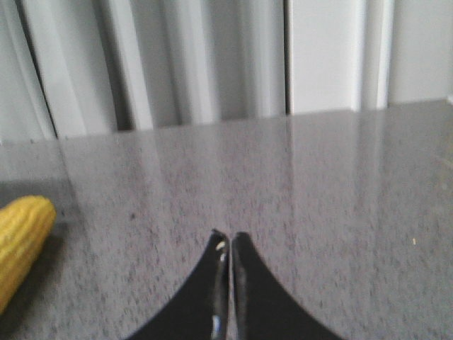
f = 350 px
| lateral move to align with the corn located at (20, 244) | 15.3 cm left |
| TCP advance needed to reach the corn located at (20, 244) | 12.5 cm |
